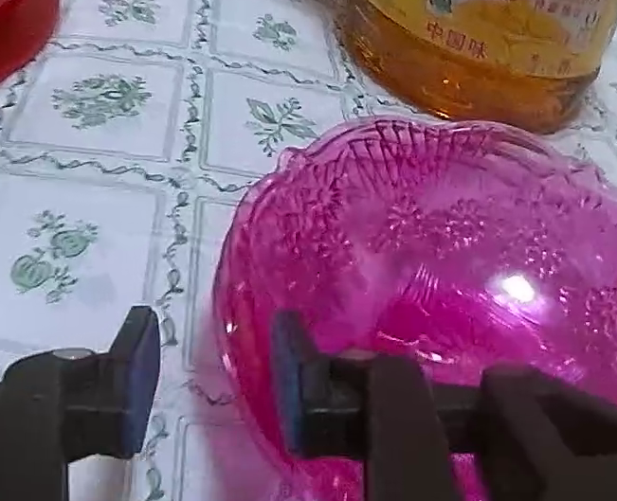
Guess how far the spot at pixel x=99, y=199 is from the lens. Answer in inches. Its depth is about 10.7 in.
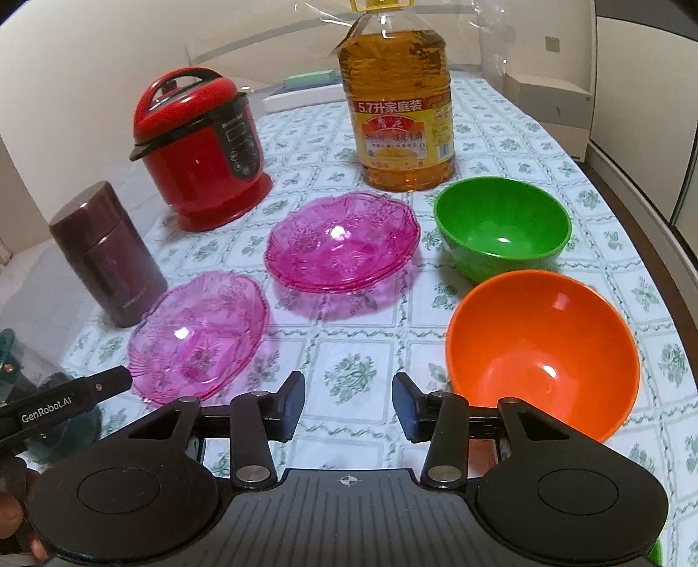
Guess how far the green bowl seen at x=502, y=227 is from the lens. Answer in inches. Its depth is about 14.0 in.
